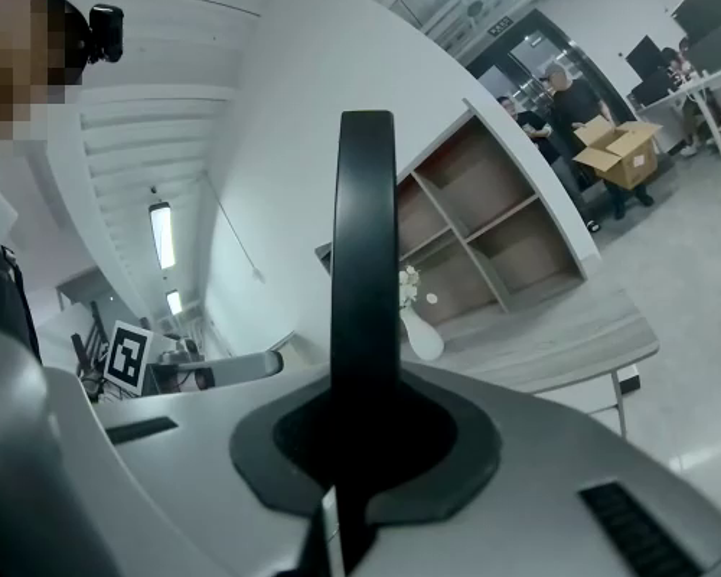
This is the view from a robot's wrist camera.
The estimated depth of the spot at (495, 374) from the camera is 1.5 ft.
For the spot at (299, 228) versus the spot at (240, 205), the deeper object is the spot at (240, 205).
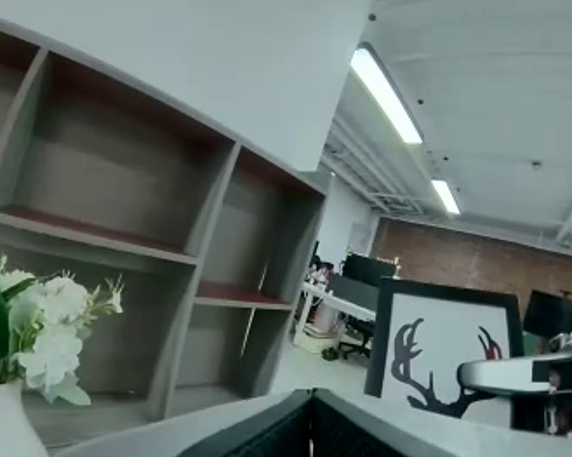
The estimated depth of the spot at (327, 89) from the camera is 2.5 ft.
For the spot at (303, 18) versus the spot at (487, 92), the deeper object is the spot at (487, 92).
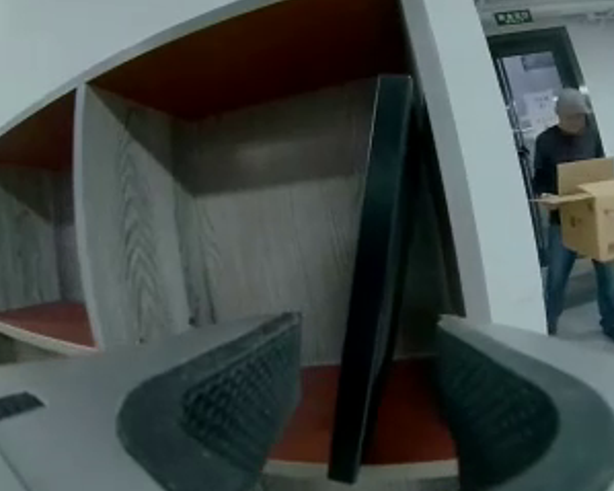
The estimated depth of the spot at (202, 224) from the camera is 1.1 ft.
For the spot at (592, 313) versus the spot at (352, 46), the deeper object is the spot at (592, 313).
